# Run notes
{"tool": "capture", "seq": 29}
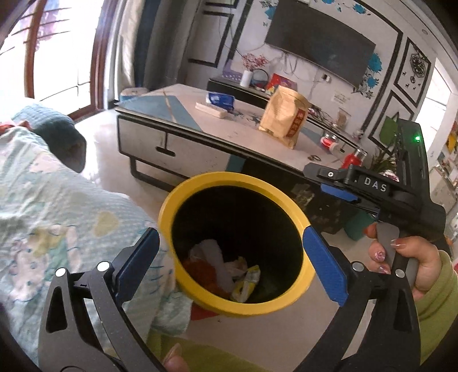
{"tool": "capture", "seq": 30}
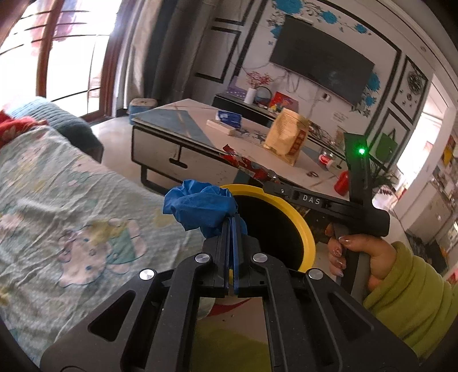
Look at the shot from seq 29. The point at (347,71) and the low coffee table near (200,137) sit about 197.5 cm from each other.
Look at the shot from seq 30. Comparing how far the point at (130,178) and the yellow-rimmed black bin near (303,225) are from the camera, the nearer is the yellow-rimmed black bin near (303,225).
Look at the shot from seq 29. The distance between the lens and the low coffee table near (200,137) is 66.4 cm.
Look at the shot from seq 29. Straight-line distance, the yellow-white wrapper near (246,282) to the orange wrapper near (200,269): 11.3 cm.
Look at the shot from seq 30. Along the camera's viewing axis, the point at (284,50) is 159.9 cm out.
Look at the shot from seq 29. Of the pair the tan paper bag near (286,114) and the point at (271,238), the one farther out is the tan paper bag near (286,114).
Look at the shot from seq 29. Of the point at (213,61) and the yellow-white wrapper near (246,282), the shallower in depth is the yellow-white wrapper near (246,282).
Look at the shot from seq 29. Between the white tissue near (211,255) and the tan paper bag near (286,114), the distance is 62.3 cm.
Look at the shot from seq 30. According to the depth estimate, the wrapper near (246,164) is 23.3 cm from the camera.
